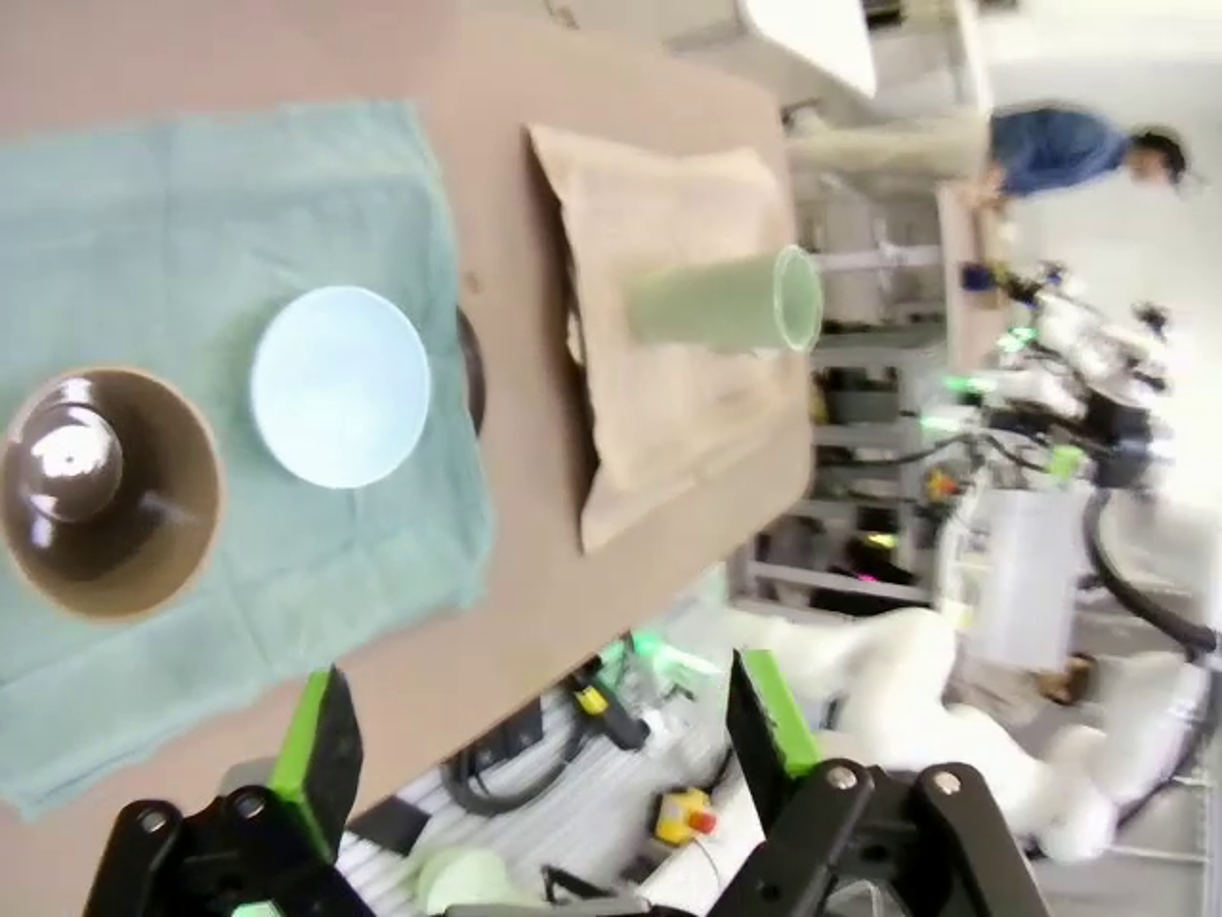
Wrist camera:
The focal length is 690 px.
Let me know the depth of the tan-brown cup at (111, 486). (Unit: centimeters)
Roughly 31.1cm.
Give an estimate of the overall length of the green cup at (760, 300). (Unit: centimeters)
Roughly 17.8cm.
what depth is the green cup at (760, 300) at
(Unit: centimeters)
Roughly 53.0cm.
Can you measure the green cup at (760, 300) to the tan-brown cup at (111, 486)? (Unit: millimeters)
Roughly 472mm.
